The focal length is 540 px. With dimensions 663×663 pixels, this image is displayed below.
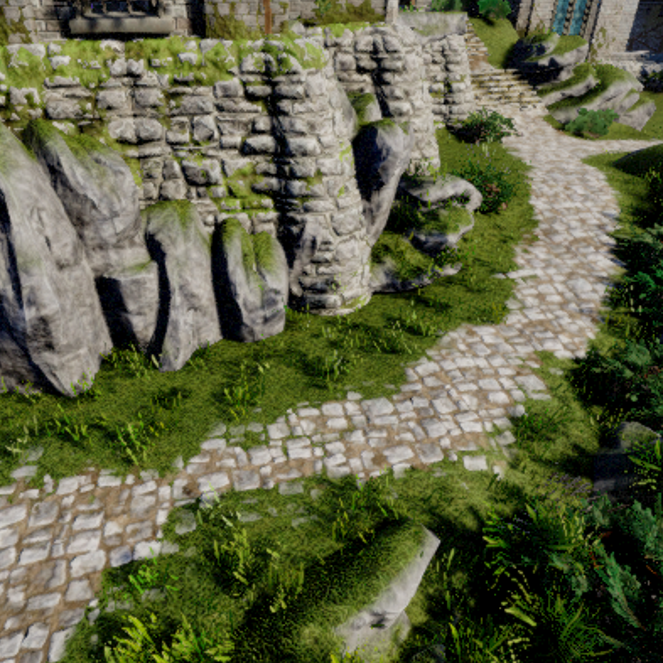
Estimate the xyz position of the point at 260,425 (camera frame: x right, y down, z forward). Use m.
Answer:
(-1.17, 1.51, 8.68)

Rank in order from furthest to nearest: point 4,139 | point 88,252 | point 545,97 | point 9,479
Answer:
point 545,97, point 88,252, point 4,139, point 9,479

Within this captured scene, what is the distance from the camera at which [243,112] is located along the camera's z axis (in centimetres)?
983

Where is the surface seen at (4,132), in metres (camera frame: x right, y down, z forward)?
(-5.26, -3.20, 8.21)

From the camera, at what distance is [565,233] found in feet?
46.8

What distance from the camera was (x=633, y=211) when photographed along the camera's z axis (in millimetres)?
15353

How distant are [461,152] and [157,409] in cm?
1490

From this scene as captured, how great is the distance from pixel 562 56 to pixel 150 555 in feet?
86.1

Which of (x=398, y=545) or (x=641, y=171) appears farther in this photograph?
(x=641, y=171)

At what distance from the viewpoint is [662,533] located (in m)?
6.66

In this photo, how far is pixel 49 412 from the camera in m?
8.67

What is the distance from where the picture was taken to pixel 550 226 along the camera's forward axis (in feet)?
47.8

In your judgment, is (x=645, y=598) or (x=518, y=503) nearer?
(x=645, y=598)

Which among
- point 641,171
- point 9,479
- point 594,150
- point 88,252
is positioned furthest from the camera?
point 594,150

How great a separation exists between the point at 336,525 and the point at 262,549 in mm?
1088

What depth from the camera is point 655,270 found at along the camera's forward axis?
12410 millimetres

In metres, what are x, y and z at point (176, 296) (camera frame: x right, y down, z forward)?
(-2.81, -0.64, 9.48)

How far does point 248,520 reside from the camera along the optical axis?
718 cm

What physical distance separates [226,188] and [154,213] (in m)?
1.47

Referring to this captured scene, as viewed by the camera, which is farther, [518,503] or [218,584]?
[518,503]

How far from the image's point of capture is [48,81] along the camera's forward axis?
8844 millimetres

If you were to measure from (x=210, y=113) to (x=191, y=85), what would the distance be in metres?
0.57

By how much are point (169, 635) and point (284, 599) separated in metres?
1.30
